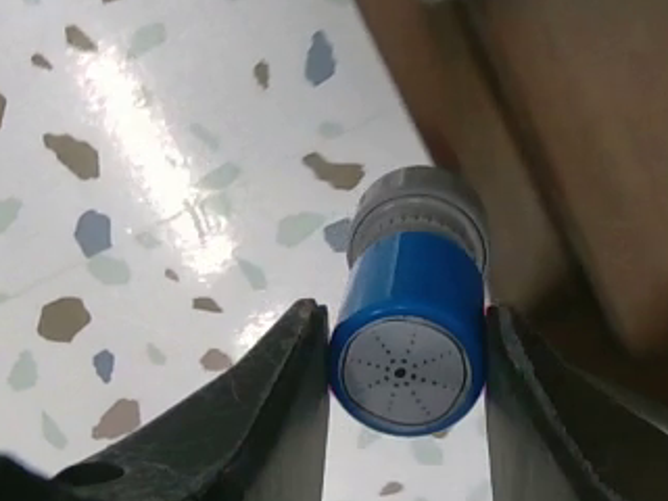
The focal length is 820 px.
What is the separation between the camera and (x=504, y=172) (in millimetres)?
210

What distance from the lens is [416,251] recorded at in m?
0.137

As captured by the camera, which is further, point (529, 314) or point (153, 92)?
point (153, 92)

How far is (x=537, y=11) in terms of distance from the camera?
15.7 cm

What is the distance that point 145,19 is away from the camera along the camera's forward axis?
0.247 m

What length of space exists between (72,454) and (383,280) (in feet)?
0.686

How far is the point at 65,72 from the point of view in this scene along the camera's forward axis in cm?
25.3

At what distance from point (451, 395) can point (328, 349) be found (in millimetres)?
21

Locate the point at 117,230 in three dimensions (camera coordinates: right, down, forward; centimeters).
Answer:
(-6.8, -0.7, 27.1)

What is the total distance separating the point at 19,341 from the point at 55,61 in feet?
0.313

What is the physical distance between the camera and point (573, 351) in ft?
0.665

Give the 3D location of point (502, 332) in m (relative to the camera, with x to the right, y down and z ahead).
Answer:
(0.024, 0.012, 0.118)

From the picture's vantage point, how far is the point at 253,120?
256 mm

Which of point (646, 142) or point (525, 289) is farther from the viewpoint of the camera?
point (525, 289)

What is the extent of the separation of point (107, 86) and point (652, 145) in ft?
0.538

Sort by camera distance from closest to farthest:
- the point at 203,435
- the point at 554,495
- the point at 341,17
1. the point at 554,495
2. the point at 203,435
3. the point at 341,17

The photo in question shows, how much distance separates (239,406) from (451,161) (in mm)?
131

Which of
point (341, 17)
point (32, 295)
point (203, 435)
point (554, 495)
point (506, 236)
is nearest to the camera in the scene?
point (554, 495)

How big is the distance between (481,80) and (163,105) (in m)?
0.103

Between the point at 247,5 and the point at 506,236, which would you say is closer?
the point at 506,236

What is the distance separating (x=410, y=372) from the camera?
0.126m

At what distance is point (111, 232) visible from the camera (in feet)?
0.888

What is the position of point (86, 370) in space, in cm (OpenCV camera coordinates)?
(-8.3, 4.0, 28.9)
